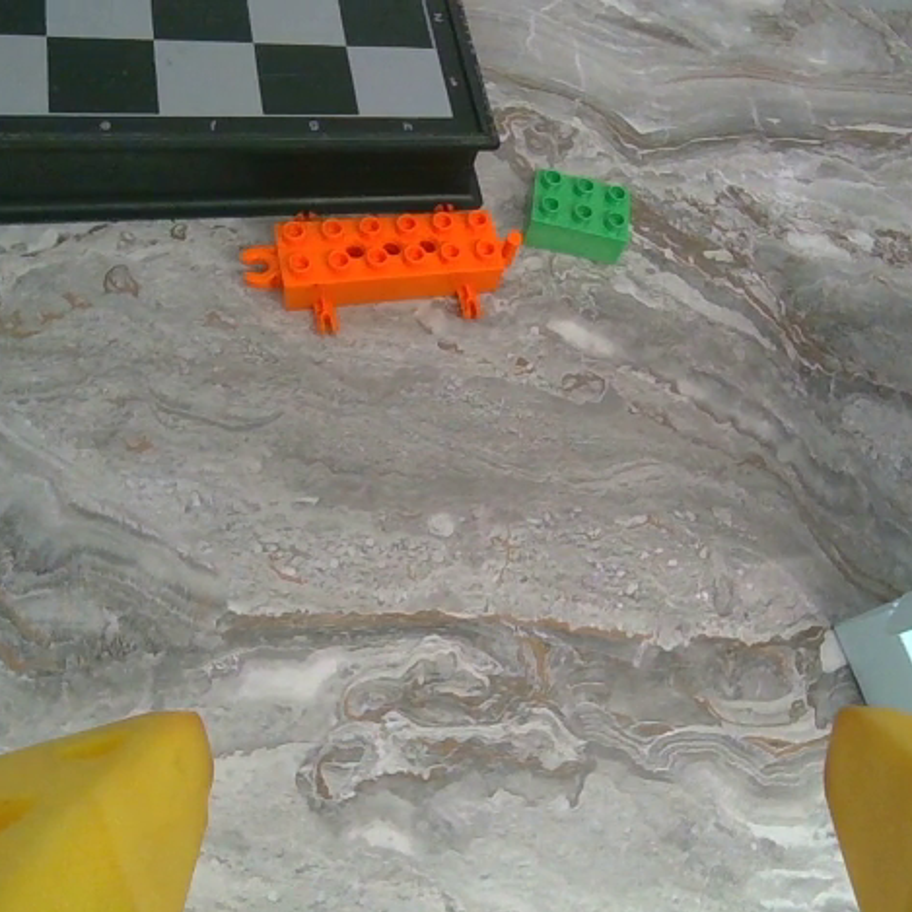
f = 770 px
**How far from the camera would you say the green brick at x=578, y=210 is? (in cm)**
Looks like 36.0 centimetres.

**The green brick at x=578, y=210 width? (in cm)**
Approximately 4.7 centimetres.

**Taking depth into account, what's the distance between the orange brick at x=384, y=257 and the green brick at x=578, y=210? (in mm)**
About 98 millimetres, straight-line.

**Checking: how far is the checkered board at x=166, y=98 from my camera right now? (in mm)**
That's 306 millimetres.

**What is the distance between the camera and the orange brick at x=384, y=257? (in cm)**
The orange brick at x=384, y=257 sits about 32.8 centimetres away.

